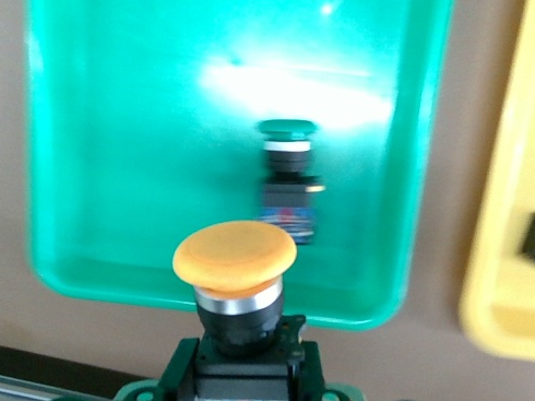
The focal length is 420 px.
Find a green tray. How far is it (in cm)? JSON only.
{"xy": [163, 49], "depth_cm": 27.6}
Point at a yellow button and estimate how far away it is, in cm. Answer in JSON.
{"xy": [228, 257], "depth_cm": 13.3}
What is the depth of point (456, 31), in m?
0.267
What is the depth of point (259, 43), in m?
0.273
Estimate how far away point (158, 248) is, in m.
0.304
